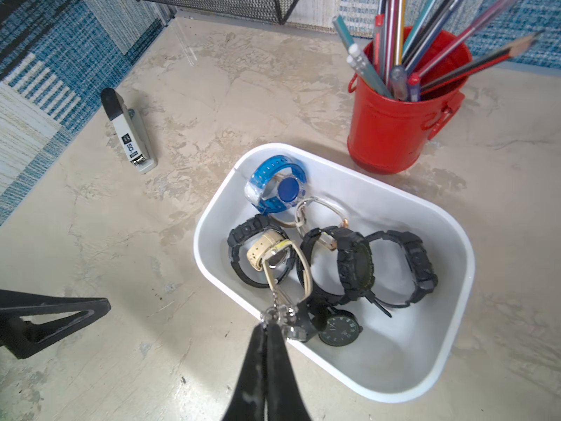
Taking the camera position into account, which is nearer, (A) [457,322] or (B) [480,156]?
(A) [457,322]

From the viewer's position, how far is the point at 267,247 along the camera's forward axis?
0.254 metres

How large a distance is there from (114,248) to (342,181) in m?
0.339

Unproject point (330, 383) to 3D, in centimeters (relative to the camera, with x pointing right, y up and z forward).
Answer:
(5.0, -16.6, 24.8)

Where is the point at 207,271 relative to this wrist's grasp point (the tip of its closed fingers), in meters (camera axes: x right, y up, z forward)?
(-0.070, -0.008, 0.143)

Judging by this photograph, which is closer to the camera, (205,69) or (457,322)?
(457,322)

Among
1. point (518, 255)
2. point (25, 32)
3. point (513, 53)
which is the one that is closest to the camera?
point (513, 53)

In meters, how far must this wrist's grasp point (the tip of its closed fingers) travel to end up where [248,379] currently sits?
0.028

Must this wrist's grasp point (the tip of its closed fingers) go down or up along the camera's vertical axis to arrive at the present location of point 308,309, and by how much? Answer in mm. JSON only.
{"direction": "down", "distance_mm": 34}

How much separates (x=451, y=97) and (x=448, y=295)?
0.163 m

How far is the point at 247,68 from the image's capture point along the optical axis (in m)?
0.440

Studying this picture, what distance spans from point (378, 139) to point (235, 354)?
27.9 centimetres

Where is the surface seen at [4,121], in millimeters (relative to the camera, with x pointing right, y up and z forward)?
(-520, 155, 407)

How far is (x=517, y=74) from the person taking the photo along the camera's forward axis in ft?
1.136

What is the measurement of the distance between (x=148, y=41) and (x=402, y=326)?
30.40 inches

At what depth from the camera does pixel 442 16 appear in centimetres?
22.5

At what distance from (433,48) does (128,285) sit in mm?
451

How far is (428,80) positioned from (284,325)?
26.7 cm

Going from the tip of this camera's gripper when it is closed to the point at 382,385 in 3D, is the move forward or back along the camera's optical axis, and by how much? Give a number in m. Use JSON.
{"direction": "forward", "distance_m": 0.103}

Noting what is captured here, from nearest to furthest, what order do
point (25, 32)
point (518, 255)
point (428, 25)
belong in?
point (428, 25) → point (518, 255) → point (25, 32)

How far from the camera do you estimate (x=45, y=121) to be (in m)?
0.461

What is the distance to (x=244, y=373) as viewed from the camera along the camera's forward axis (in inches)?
2.75

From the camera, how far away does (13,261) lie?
365 millimetres

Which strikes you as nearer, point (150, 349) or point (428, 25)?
point (428, 25)

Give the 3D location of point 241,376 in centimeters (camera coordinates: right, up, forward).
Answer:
(-1.2, -4.6, 7.0)

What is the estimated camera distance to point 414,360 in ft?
0.719

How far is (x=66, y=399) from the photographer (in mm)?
277
